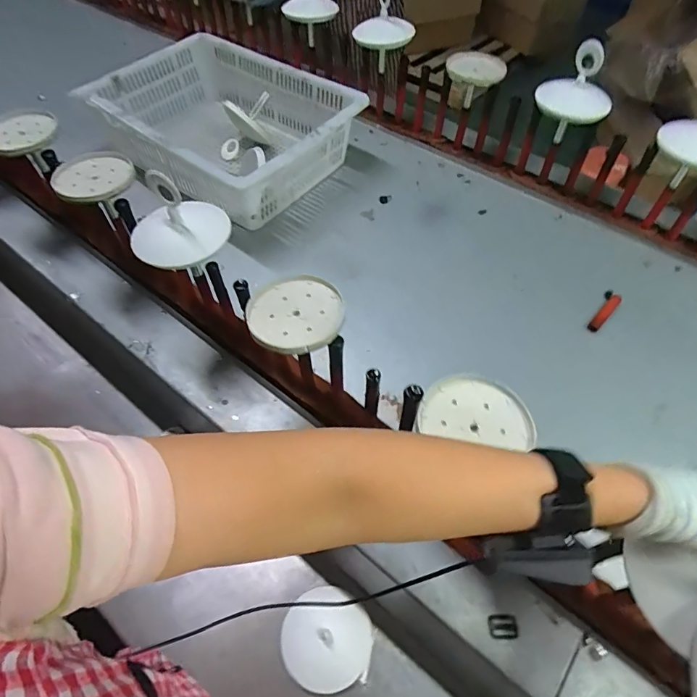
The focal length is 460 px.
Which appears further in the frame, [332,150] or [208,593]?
[332,150]

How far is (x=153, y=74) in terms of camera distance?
36.45 inches

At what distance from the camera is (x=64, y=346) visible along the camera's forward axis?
95.9cm

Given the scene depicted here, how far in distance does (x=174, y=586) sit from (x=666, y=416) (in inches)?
30.25

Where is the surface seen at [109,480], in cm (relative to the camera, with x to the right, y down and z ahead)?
(-10.5, 5.8, 20.2)

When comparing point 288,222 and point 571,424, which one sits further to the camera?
point 288,222

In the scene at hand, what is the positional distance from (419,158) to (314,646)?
36.39 inches

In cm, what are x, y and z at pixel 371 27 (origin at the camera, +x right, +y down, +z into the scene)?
(4.3, -61.1, 87.5)

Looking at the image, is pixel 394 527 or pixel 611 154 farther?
pixel 611 154

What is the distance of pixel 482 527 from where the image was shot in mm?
307

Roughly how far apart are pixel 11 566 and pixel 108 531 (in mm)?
33

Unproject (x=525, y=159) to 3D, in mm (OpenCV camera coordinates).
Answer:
(351, -375, 910)

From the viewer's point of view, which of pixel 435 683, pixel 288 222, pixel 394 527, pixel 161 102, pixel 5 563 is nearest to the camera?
pixel 5 563

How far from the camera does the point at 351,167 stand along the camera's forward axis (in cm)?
100.4

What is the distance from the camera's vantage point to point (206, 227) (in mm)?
590

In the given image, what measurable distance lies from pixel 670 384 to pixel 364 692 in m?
0.627

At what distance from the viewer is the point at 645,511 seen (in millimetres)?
308

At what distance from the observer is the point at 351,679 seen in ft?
2.007

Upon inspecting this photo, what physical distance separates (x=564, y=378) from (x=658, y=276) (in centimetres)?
27.8

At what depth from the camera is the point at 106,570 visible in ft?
0.629

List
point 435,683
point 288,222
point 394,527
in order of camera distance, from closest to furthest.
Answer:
point 394,527, point 435,683, point 288,222

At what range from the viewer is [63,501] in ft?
0.607

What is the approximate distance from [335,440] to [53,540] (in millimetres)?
149
